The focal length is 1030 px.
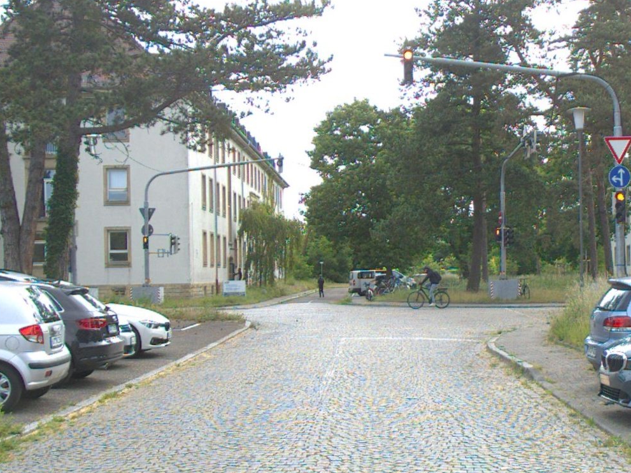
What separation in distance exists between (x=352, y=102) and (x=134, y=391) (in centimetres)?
5723

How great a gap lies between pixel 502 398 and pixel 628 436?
3.05m

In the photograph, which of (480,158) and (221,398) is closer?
(221,398)

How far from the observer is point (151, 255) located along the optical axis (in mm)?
61680

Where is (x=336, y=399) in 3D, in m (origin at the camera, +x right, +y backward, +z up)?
(0.26, -12.57, -1.90)

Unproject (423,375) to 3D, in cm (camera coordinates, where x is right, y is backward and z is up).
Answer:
(166, -1565, -203)

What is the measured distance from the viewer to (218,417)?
11466 mm

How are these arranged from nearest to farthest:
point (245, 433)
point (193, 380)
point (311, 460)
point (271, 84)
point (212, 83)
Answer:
point (311, 460)
point (245, 433)
point (193, 380)
point (212, 83)
point (271, 84)

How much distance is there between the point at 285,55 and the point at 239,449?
2327cm

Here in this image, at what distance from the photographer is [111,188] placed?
204 ft

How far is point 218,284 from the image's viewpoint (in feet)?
233

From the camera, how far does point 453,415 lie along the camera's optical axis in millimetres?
11030

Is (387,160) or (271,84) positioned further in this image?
(387,160)

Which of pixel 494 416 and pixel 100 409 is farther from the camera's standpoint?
pixel 100 409

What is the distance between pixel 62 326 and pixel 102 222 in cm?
4954

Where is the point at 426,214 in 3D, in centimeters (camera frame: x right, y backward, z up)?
(582, -5364, 109)

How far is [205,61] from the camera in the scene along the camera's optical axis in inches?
1148

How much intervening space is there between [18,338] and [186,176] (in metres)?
49.8

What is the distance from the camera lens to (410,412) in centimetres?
1131

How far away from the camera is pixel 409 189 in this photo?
181 feet

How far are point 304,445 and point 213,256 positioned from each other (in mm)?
61646

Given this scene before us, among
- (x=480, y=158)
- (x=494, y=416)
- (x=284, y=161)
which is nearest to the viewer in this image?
(x=494, y=416)

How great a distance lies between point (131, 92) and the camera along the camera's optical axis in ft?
104
